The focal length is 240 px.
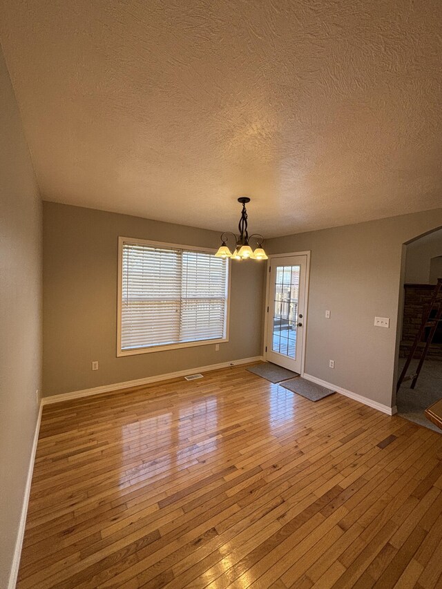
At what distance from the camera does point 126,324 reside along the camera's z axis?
359 centimetres

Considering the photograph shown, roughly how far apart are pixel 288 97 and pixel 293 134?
0.32 metres

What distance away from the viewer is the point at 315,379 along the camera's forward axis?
3.96 meters

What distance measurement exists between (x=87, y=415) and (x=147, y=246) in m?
2.35

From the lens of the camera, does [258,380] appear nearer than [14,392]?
No

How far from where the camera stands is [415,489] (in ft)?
6.37

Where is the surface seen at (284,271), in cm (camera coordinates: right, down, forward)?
(121, -44, 459)

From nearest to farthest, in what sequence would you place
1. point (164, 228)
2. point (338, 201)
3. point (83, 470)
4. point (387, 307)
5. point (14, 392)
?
point (14, 392), point (83, 470), point (338, 201), point (387, 307), point (164, 228)

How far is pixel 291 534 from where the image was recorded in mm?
1569

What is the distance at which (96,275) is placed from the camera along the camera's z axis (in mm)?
3309

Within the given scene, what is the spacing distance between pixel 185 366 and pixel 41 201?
10.00 feet

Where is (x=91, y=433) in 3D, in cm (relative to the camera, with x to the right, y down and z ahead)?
(-134, 144, 251)

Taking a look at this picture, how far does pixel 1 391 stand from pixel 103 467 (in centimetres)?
146

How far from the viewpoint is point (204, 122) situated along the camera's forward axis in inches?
55.6

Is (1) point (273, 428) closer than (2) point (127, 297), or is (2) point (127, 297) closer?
(1) point (273, 428)

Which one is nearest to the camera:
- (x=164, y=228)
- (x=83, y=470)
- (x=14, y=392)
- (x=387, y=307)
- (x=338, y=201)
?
(x=14, y=392)

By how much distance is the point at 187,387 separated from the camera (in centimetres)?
367

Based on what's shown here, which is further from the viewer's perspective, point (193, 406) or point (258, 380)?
point (258, 380)

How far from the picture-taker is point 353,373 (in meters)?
3.46

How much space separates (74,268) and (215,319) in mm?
2399

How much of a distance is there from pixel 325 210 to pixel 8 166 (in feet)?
9.65

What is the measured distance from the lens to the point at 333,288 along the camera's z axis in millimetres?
3748

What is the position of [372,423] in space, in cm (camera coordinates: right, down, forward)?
(179, 152, 285)
